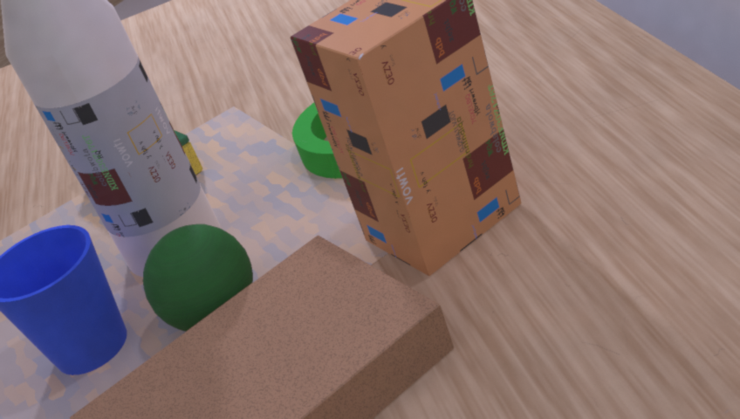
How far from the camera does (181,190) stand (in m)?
0.653

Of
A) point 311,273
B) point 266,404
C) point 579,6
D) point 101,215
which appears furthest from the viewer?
point 579,6

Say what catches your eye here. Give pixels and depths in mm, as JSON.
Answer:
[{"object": "ball", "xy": [195, 273], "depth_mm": 562}, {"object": "cup", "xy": [65, 306], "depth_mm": 571}]

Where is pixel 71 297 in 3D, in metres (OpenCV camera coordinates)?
(-0.187, 0.055, 0.571)

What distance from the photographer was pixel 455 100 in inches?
21.68

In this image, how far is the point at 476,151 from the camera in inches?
22.65

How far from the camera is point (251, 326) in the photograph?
21.28 inches

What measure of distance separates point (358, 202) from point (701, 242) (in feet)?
0.710

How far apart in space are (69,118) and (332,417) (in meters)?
0.269

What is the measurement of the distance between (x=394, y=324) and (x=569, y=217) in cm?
15.7

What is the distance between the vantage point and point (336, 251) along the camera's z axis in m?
0.575

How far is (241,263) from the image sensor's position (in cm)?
58.2

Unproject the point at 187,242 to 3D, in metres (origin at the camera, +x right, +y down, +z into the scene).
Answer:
(-0.114, 0.020, 0.571)

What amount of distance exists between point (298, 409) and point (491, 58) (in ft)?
1.386

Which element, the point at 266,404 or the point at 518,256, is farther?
the point at 518,256

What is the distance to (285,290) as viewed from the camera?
0.558m

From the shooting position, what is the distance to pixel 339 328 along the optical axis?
20.32 inches
